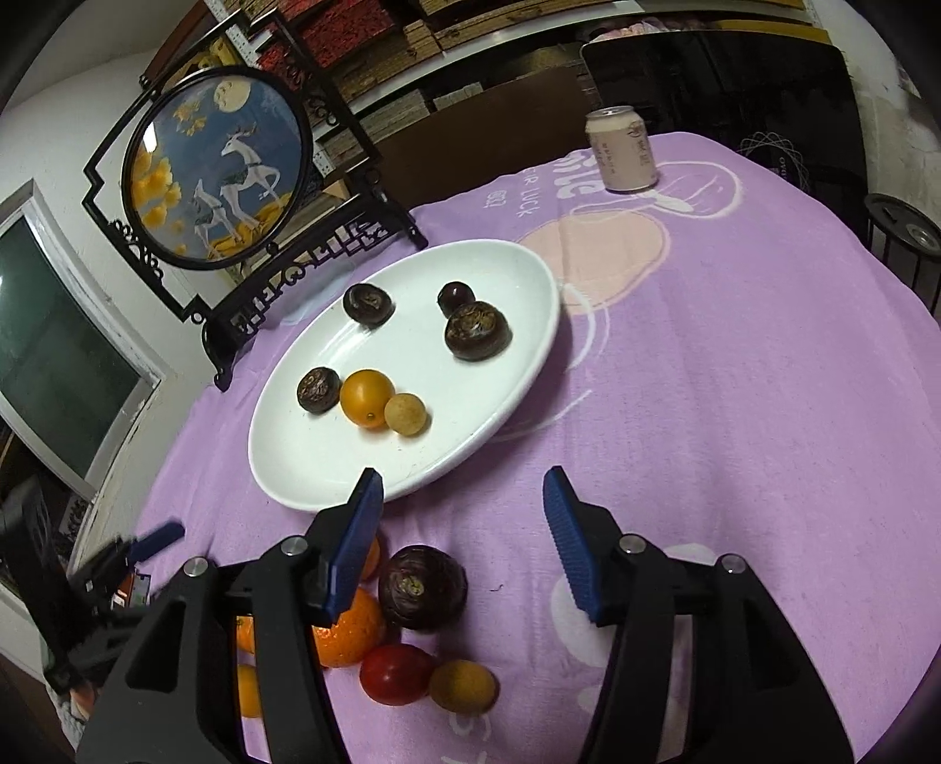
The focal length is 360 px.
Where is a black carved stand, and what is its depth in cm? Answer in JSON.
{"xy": [218, 171], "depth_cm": 34.7}
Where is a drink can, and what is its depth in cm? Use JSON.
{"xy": [621, 150], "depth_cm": 28.4}
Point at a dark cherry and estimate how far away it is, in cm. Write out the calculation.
Position in the image: (454, 297)
Endpoints: (439, 305), (469, 286)
Size in the image = √((469 − 439)² + (305 − 286)²) = 36 px
Physical size ≈ 2.6 cm
Depth = focal length × physical size ÷ size in the image = 360 × 2.6 ÷ 36 = 26.0 cm
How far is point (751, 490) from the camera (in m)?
0.11
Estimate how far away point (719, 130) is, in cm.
149.3
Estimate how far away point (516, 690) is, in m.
0.10
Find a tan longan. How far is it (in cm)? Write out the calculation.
Position in the image: (406, 415)
Endpoints: (387, 403), (427, 427)
Size in the image = √((427 − 387)² + (427 − 403)²) = 47 px
Physical size ≈ 2.7 cm
Depth = focal length × physical size ÷ size in the image = 360 × 2.7 ÷ 47 = 20.7 cm
